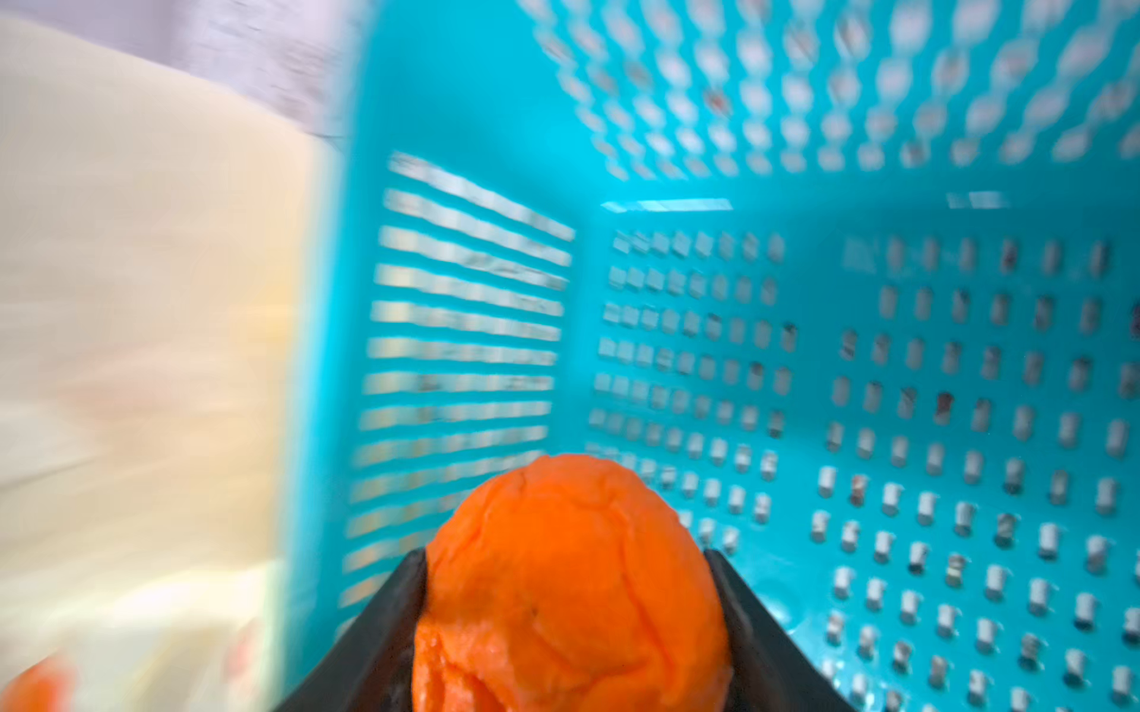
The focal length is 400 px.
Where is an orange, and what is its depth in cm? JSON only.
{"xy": [572, 614], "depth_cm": 6.6}
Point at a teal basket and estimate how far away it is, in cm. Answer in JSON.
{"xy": [738, 245], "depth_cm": 15.7}
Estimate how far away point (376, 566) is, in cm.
13.0
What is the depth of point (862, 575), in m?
0.134
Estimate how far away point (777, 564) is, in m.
0.146
